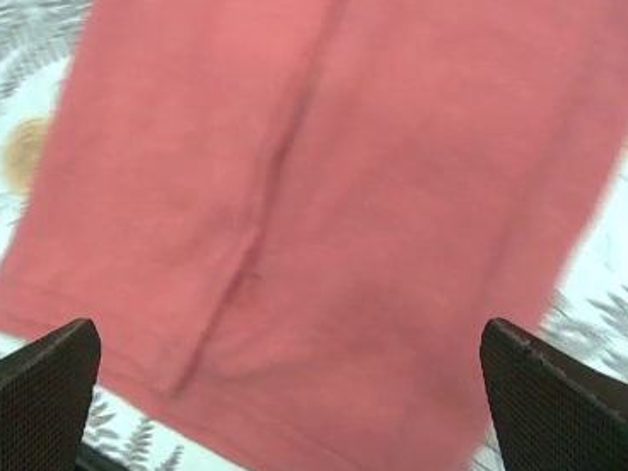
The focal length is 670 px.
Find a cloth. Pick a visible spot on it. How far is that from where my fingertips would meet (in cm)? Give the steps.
Where the fingertips would meet: pixel (287, 336), depth ≈ 14.9 cm
Cloth: pixel (364, 63), depth ≈ 28.5 cm
Forward = object depth − fingertip depth = 28.5 − 14.9 = 13.6 cm
Right of the fingertips ≈ 3.1 cm
Down from the fingertips ≈ -9.8 cm
Total distance = √(forward² + right² + down²) = √(13.6² + 3.1² + (-9.8)²) = 17.0 cm
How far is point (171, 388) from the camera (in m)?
0.308
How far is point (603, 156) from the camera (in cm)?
25.7
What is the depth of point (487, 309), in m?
0.269
